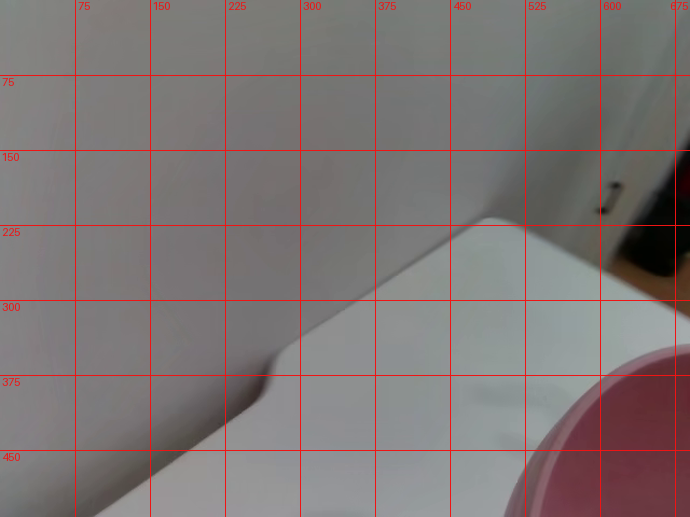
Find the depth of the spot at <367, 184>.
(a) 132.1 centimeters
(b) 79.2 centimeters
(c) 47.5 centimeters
c
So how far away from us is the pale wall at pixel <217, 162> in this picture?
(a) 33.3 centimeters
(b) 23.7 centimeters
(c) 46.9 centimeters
a
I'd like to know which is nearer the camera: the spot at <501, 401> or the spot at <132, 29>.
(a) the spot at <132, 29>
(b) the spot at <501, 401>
a
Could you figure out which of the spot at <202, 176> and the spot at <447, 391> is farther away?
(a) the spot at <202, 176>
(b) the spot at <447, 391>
b
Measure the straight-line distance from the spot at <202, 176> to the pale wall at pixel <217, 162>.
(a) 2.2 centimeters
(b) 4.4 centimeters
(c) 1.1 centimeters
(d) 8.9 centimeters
c
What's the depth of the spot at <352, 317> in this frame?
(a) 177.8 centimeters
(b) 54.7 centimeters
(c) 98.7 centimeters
b
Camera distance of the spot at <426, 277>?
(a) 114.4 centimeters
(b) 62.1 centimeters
b
